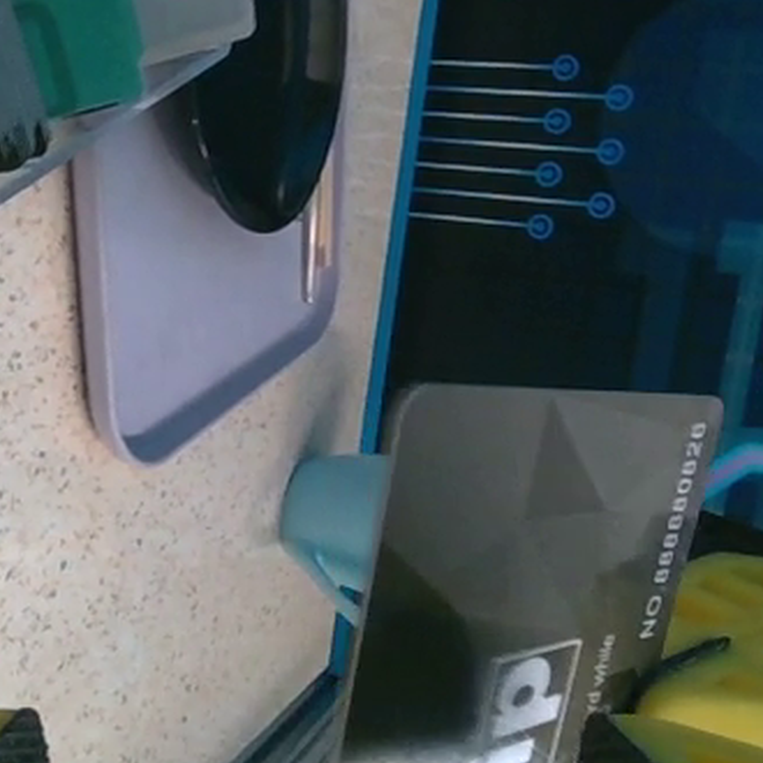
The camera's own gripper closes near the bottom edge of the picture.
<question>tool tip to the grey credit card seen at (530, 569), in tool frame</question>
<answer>right: 2.4 centimetres / up: 1.5 centimetres / forward: 1.3 centimetres</answer>
